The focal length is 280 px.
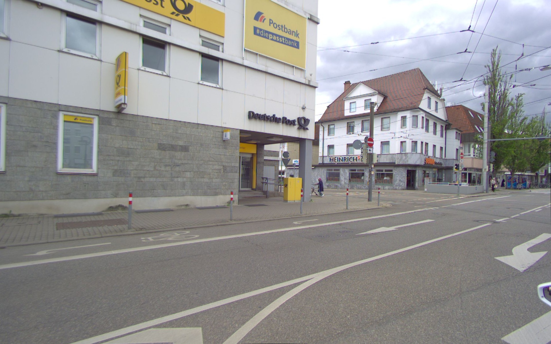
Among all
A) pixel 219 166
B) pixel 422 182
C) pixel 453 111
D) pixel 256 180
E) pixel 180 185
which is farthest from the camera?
pixel 453 111

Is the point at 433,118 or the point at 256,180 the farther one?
the point at 433,118

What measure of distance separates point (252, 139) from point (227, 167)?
5247mm

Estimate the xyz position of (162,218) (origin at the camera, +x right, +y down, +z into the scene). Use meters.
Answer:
(-3.65, 1.35, 8.96)

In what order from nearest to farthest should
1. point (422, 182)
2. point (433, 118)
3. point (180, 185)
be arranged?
point (180, 185) < point (422, 182) < point (433, 118)

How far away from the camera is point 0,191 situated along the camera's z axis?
820 cm

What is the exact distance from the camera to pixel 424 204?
15.6 metres

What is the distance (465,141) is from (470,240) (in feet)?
161

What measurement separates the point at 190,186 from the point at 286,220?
4530mm

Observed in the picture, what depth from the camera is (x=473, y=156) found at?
1865 inches

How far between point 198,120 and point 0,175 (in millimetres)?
6364

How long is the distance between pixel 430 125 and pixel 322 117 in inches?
587

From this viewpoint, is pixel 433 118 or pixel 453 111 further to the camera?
pixel 453 111

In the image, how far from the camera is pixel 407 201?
56.9ft

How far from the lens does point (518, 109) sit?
36.4 m

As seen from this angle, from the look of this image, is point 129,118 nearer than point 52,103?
No

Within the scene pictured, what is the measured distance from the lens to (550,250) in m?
5.96

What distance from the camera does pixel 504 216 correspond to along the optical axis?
36.3ft

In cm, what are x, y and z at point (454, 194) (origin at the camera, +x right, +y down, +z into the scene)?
(1504, 169, 2401)

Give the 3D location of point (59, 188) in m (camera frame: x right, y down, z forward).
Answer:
(-7.01, 0.45, 9.07)

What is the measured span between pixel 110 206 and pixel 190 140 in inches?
147

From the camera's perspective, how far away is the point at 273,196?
17412 mm

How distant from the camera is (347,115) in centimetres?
3978
